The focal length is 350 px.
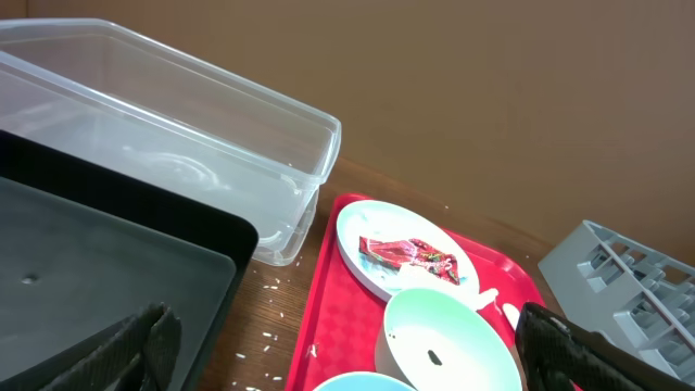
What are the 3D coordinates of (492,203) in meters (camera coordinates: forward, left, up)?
(0.644, -0.263, -0.013)

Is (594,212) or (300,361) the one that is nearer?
(300,361)

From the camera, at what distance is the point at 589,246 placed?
50.1 cm

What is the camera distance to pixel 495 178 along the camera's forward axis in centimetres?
62.1

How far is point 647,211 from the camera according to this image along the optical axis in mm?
636

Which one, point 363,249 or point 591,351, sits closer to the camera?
point 591,351

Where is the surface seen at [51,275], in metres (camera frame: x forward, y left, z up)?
(0.244, 0.208, -0.055)

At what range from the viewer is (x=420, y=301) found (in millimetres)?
326

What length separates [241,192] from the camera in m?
0.309

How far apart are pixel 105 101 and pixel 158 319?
10.12 inches

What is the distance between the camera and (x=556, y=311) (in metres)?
0.481

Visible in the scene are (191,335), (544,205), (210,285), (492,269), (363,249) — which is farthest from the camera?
(544,205)

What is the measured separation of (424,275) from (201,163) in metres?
0.256

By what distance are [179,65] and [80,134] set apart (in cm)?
15.5

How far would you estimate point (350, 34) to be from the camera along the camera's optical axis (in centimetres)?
52.4

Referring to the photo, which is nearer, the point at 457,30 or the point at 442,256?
the point at 442,256

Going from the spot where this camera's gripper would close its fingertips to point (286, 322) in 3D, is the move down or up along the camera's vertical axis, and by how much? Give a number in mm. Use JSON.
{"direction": "down", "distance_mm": 72}

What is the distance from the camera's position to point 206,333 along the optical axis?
0.255 m

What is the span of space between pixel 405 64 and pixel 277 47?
0.198 metres

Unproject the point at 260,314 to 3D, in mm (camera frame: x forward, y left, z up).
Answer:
(292, 73, -98)

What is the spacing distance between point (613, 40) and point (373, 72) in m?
0.352

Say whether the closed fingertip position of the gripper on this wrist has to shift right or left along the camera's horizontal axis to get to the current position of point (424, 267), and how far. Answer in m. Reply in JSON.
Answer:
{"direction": "right", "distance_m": 0.086}

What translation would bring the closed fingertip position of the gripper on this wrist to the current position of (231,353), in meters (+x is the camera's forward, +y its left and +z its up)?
(0.159, 0.084, -0.080)

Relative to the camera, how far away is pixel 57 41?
1.182 ft

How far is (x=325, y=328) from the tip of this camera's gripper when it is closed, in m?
0.224

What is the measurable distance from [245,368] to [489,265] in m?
0.377

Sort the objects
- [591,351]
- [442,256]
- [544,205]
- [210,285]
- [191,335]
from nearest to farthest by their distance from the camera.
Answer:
1. [591,351]
2. [191,335]
3. [210,285]
4. [442,256]
5. [544,205]
